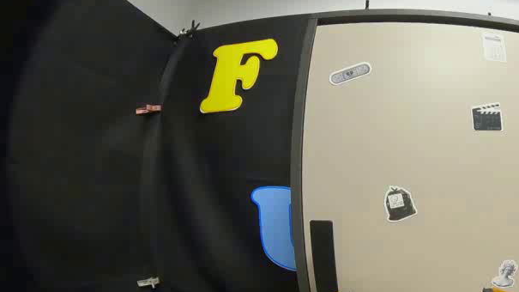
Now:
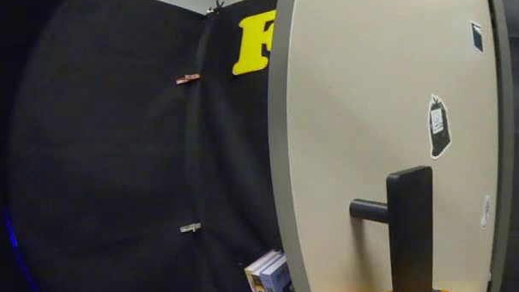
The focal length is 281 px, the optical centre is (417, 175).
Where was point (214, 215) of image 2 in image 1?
[173, 272]
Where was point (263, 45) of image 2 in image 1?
[239, 81]
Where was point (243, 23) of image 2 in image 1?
[217, 52]
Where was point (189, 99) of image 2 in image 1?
[147, 134]
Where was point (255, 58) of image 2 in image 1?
[227, 96]
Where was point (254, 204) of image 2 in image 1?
[222, 263]
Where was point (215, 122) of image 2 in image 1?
[179, 165]
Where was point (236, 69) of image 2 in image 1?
[204, 107]
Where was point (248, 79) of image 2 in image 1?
[216, 120]
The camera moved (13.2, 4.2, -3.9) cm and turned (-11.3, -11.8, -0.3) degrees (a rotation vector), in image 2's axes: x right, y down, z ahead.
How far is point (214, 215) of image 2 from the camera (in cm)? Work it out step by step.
In image 1: (173, 272)
Lens distortion: too large to triangulate
Depth by eye ~ 89.8 cm
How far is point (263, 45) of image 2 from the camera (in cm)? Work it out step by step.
In image 1: (239, 81)
Lens distortion: too large to triangulate
Depth by eye ~ 80.0 cm
